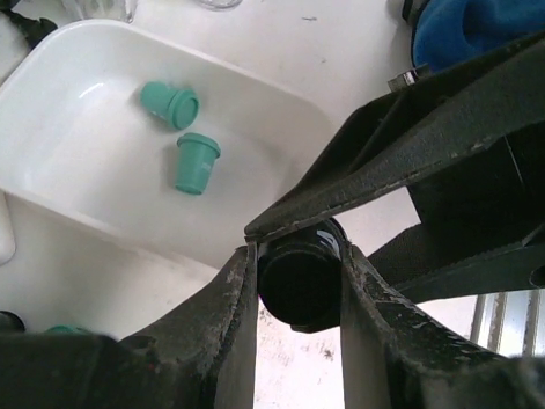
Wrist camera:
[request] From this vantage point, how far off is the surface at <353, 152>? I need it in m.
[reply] 0.165
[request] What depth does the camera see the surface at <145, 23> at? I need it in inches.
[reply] 17.5
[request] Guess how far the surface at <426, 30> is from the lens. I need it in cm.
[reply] 44.5
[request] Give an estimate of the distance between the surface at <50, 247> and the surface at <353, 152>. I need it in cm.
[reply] 26.6
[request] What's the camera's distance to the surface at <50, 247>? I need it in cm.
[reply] 33.9
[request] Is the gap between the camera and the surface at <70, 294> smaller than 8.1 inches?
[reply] no
